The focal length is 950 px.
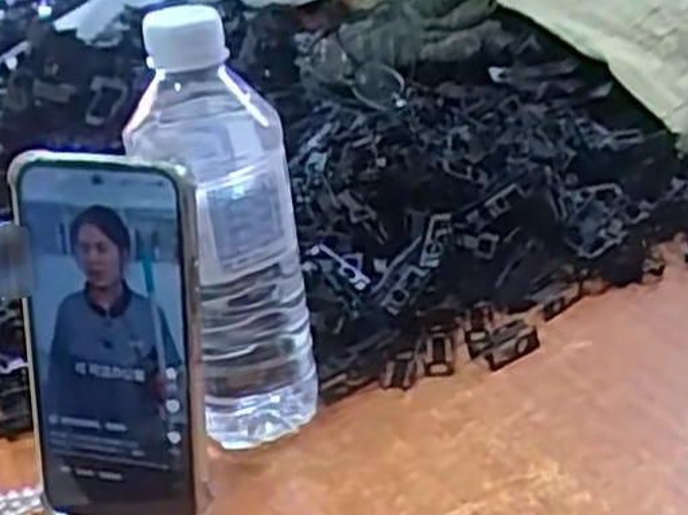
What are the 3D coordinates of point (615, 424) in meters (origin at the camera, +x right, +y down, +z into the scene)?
(0.136, 0.083, 0.464)

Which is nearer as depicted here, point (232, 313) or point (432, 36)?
point (232, 313)

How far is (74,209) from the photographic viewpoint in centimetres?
41.0

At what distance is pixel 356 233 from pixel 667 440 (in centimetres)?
21.2

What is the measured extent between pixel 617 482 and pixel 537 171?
234 millimetres

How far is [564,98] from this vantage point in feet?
2.351

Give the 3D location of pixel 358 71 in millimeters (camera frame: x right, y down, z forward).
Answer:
(12, -153, 785)

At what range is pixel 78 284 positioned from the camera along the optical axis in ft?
1.351

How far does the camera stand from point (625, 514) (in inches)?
16.19

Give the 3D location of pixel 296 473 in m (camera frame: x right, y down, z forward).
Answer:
(-0.023, 0.106, 0.460)

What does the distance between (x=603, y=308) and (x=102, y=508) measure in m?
0.304

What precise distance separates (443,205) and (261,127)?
0.594ft

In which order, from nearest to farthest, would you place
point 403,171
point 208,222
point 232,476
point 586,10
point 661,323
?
point 208,222 < point 232,476 < point 661,323 < point 403,171 < point 586,10

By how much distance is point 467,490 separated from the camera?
434 millimetres

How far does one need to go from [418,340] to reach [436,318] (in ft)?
0.075

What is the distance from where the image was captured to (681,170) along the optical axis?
64.5 centimetres

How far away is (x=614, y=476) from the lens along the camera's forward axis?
43.3 cm

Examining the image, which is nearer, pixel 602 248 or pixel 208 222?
pixel 208 222

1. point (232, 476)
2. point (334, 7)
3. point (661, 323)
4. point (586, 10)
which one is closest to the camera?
point (232, 476)

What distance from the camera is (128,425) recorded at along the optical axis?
42.0 cm

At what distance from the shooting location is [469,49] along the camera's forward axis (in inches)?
30.18

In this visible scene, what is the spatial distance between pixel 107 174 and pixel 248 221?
6.2cm

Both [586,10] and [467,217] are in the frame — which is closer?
[467,217]
